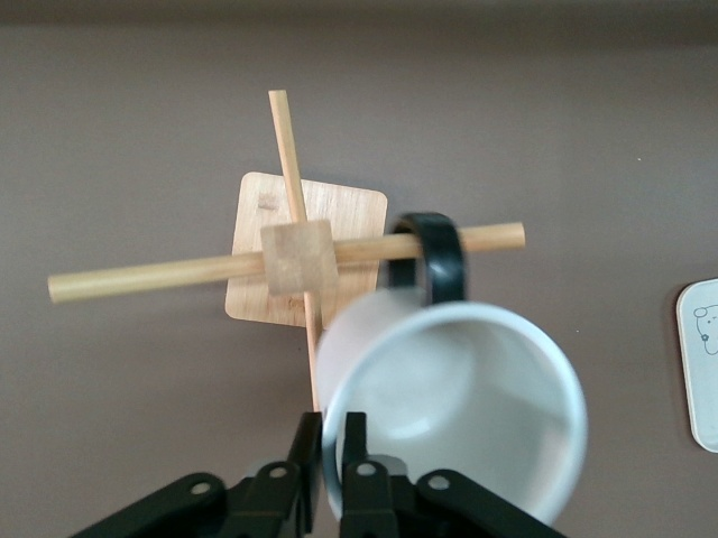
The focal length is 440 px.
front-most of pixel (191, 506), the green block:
Can't see any green block.
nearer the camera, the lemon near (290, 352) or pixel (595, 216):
Can't see any lemon.
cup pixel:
(449, 415)
